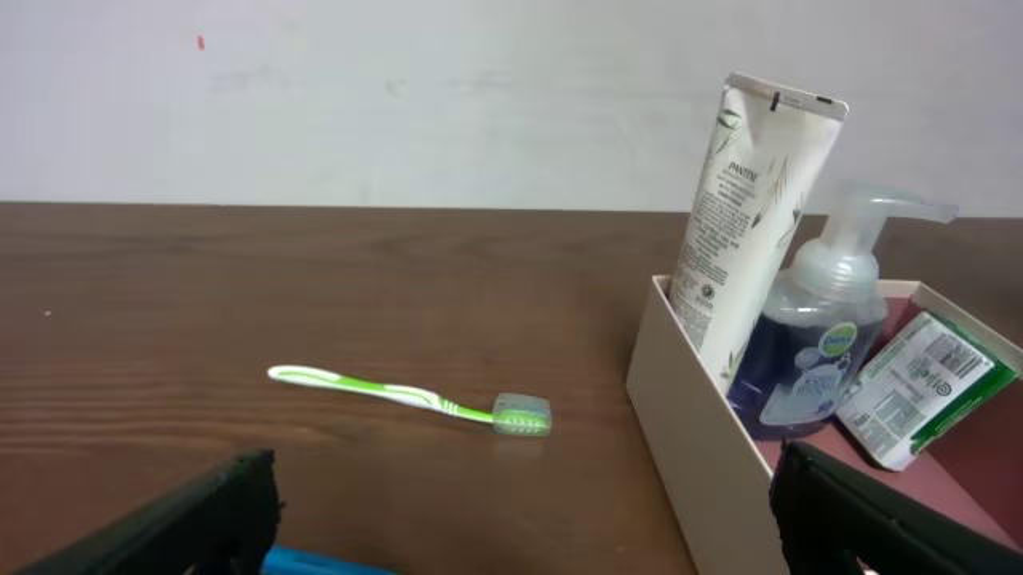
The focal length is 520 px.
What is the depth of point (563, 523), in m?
0.275
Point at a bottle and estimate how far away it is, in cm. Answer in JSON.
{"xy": [825, 309], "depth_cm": 28.2}
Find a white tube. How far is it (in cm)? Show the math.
Pixel: (779, 122)
Endpoints: (685, 331), (791, 88)
Span in the image = sqrt((791 - 685)^2 + (331 - 88)^2) = 265 px
True span ≈ 13.0 cm
Distance from the camera = focal length * true span / span in the image = 520 * 13.0 / 265 = 25.5 cm
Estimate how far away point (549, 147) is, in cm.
59.0
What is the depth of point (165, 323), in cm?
39.2
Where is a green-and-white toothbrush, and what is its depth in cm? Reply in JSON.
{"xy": [520, 417], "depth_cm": 31.9}
